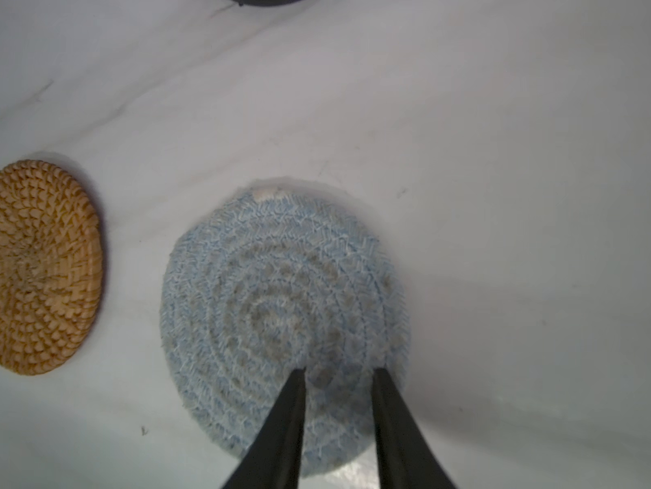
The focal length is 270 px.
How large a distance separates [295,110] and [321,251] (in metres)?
0.055

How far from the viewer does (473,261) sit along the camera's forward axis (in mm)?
92

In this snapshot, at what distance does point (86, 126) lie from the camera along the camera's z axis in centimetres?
14.6

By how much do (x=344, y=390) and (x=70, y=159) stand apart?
17.7 cm

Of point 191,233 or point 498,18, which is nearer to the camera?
point 498,18

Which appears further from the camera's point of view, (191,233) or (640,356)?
(191,233)

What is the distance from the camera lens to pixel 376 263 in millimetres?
102

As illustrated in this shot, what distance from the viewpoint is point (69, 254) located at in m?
0.142

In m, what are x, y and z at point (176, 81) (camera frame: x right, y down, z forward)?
(-0.069, -0.071, 0.127)

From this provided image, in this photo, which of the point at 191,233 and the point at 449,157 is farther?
the point at 191,233

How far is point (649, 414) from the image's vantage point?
0.259ft

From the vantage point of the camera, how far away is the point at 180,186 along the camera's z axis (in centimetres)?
12.8

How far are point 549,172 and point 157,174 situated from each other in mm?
159

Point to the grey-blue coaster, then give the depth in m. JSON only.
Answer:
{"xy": [282, 305], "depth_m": 0.109}

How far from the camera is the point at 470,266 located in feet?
0.304

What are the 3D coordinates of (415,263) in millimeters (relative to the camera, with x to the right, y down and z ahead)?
(33, 6, 98)

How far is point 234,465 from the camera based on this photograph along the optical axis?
123mm

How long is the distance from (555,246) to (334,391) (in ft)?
0.290
